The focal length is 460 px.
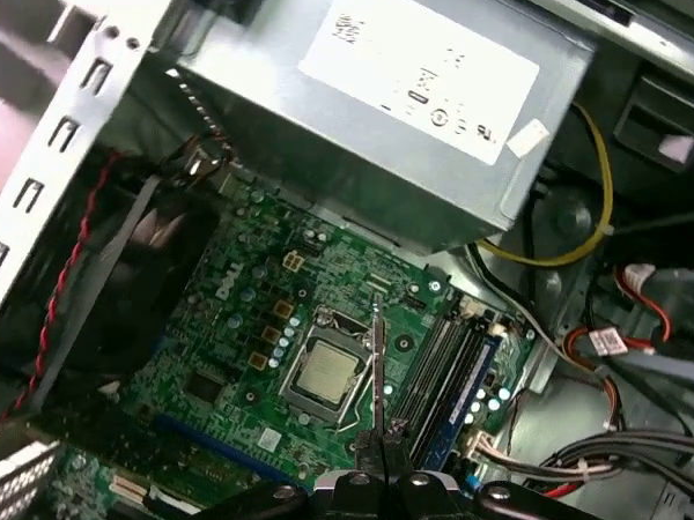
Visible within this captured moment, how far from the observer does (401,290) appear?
12.04 inches

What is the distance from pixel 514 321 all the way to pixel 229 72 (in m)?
0.229

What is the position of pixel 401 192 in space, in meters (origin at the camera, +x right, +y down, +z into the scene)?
(0.022, -0.027, 0.185)

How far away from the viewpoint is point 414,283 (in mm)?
306

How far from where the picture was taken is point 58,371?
0.507 feet

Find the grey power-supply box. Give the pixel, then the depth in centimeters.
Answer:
(389, 102), 16.7 centimeters

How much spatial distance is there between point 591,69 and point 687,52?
0.040 meters

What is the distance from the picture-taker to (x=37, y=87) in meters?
0.310

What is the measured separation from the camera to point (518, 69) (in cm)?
17.0

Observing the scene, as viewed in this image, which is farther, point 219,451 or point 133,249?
point 219,451

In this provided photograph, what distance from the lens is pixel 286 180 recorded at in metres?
0.286

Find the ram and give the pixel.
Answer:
[377, 369]

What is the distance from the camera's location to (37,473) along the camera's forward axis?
0.265 m

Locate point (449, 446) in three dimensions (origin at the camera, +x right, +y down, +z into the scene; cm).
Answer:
(6.1, 11.1, 26.9)

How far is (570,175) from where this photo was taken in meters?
0.318

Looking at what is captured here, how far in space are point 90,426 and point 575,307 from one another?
12.20 inches

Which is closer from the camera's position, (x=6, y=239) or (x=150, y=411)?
(x=6, y=239)

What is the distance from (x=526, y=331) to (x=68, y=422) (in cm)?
27.6

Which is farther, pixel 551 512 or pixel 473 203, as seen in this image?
pixel 473 203

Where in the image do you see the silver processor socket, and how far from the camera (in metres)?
(325, 373), 0.295 metres
